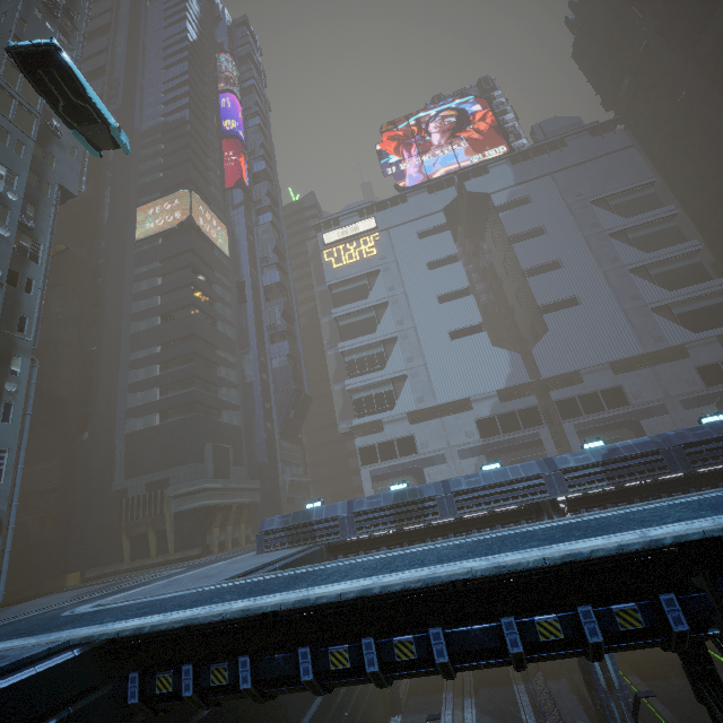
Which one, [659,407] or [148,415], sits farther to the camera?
[659,407]

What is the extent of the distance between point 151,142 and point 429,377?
5404 cm

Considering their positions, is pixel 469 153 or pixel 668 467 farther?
pixel 469 153

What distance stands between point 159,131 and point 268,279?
1084 inches

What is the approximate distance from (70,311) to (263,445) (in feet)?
85.9

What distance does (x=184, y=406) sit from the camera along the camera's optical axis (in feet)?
127

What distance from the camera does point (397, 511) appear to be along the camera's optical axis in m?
21.2

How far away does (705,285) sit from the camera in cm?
4478

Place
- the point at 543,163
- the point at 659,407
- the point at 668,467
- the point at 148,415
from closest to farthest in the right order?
the point at 668,467
the point at 148,415
the point at 659,407
the point at 543,163

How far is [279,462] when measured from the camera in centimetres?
4509

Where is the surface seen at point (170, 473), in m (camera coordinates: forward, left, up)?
(35.03, 18.56, -10.89)

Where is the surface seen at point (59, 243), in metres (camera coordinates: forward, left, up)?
(41.50, 34.69, 13.55)

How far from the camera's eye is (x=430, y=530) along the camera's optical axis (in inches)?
816

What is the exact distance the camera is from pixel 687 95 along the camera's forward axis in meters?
51.8

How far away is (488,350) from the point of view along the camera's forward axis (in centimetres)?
4888

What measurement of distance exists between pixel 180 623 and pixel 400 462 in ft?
135

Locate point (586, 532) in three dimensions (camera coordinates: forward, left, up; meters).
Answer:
(7.75, -4.83, -3.67)

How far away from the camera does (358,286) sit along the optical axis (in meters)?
57.9

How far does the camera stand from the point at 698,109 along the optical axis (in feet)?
166

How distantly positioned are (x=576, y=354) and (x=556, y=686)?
34.4 meters

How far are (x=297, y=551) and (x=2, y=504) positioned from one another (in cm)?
1660

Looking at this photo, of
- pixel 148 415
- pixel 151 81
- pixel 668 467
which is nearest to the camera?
pixel 668 467
